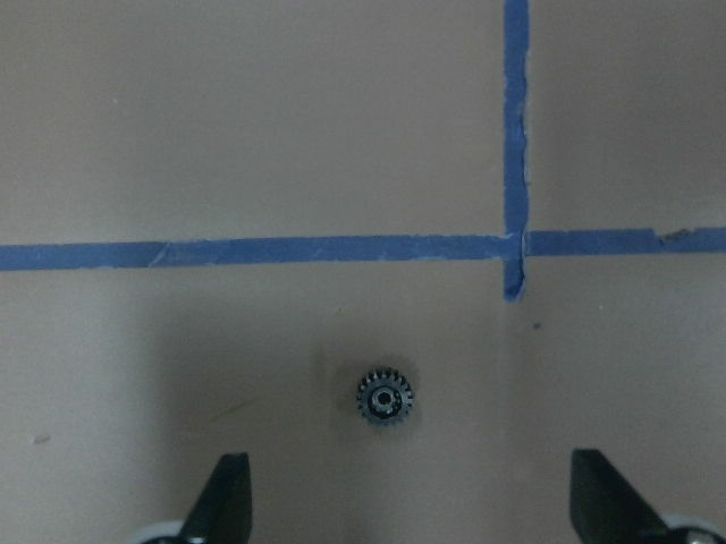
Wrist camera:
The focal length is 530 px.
Depth estimate for the surface at (142, 516), please. (Unit: centimeters)

About 21.4 cm.

Looking at this photo, what's the depth of the surface at (14, 58) (centimeters)?

It's about 20.0 cm away.

What's the depth to the surface at (234, 215) (centimeters)?

Looks like 20.6 cm.

What's the z-distance of the surface at (596, 239) from the camera (centimeters)?

About 20.8 cm from the camera.

Could you estimate how far the surface at (693, 239) is from the camera (centimeters)?

That's 20.8 cm.

The surface at (449, 49) to the surface at (86, 270), how far (centimeters)?

~16.5 cm

